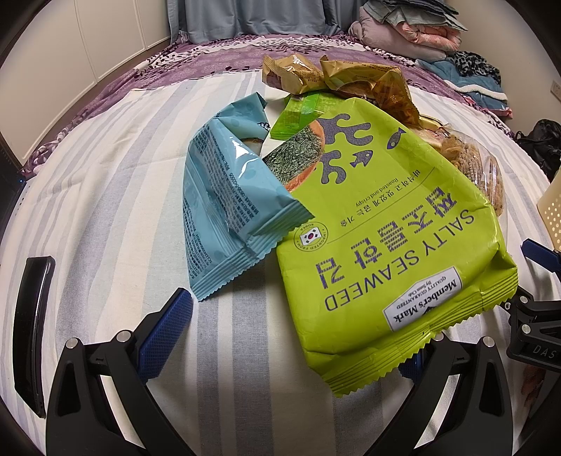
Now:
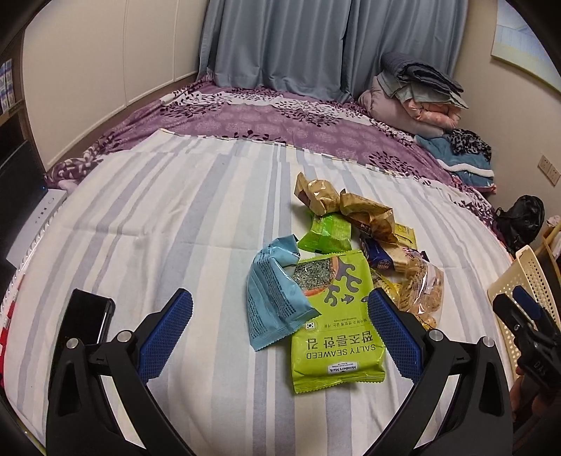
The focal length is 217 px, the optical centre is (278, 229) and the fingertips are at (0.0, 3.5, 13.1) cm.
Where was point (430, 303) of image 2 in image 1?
[492, 200]
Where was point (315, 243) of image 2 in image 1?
[295, 126]
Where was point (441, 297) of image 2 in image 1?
[502, 194]
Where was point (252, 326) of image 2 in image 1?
[189, 256]
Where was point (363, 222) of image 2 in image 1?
[363, 95]
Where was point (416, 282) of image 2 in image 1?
[463, 165]
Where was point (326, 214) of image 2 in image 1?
[307, 92]
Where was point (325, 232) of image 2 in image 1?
[308, 108]
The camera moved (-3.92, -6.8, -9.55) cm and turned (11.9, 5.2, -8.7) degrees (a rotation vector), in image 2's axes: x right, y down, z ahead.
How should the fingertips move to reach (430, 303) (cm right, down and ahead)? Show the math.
Same point in image 1: (492, 200)
Lens distortion: too large to triangulate
Depth by eye ~ 20.4 cm
Right of the camera ~ 18.5 cm
Down from the camera ~ 9.0 cm
Offset = (right, down, depth) - fingertips = (18.5, 9.0, 20.4) - (0.0, 3.5, 13.1) = (18.5, 5.5, 7.3) cm
Between the fingers? no
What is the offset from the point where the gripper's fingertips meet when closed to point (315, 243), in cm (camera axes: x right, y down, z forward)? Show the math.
Same point in image 1: (295, 126)
Lens distortion: too large to triangulate
Depth by eye ~ 28.2 cm
Right of the camera = (x - centre x) * depth / focal length = (315 - 278) * 28.2 / 217 = 4.8 cm
Down from the camera = (y - centre y) * depth / focal length = (243 - 229) * 28.2 / 217 = 1.8 cm
Offset = (right, down, depth) - fingertips = (4.8, 1.8, 28.2) - (0.0, 3.5, 13.1) = (4.8, -1.7, 15.1) cm
Between the fingers? no
